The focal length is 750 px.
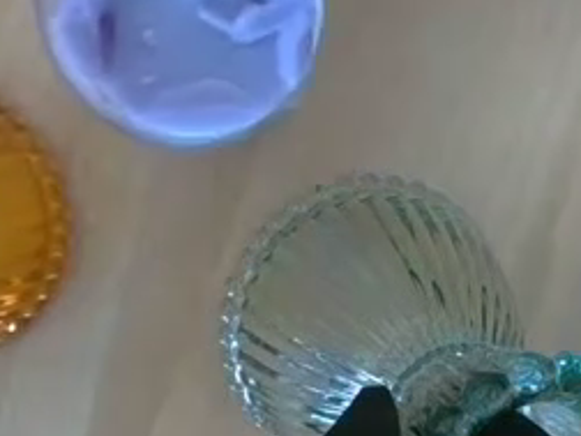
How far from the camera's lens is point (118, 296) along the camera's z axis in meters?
0.189

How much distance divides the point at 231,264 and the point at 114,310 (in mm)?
32

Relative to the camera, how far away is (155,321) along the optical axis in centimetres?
19.0

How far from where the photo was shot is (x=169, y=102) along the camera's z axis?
0.487 feet

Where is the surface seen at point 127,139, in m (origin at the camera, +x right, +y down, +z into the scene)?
(-0.038, -0.018, 0.183)

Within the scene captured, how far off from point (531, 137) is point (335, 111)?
0.157ft

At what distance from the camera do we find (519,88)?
0.178 meters

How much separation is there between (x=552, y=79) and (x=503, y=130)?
16 mm

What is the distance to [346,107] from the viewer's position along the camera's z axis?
18.0 cm

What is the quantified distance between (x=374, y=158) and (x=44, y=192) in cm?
7.8

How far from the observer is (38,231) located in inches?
7.01

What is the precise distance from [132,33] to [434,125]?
7.3cm

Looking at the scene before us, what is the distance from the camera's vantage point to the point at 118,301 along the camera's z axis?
0.190 m

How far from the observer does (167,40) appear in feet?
0.480

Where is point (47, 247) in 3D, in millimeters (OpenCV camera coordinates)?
(-57, 8, 181)

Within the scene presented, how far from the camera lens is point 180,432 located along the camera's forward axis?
7.66 inches

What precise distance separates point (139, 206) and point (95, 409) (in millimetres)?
55

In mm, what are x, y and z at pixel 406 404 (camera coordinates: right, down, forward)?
(16, 26, 102)
